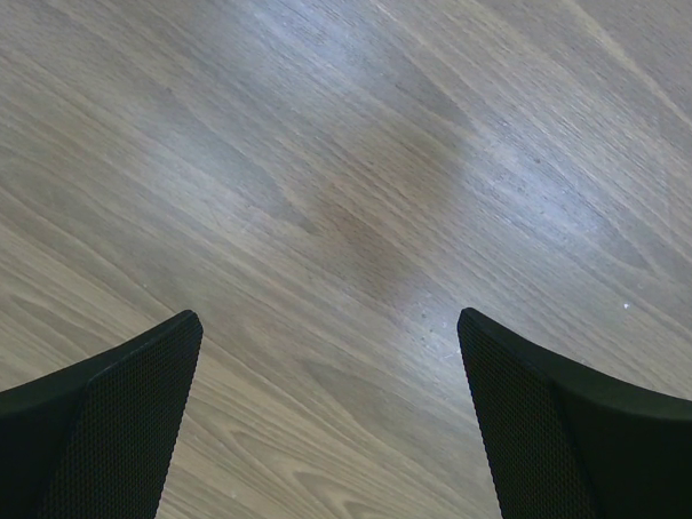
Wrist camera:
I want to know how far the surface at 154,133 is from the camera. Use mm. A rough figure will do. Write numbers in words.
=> two hundred twelve millimetres
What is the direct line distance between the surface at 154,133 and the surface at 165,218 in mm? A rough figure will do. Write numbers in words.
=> forty-one millimetres
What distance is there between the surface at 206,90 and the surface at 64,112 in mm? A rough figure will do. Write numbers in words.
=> seventy-two millimetres
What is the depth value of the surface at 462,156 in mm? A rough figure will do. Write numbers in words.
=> two hundred three millimetres
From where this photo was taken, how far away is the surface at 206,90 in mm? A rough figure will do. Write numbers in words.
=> two hundred three millimetres
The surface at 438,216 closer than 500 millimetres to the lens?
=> yes
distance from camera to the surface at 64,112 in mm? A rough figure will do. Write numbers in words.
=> two hundred twelve millimetres
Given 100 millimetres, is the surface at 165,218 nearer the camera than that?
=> no
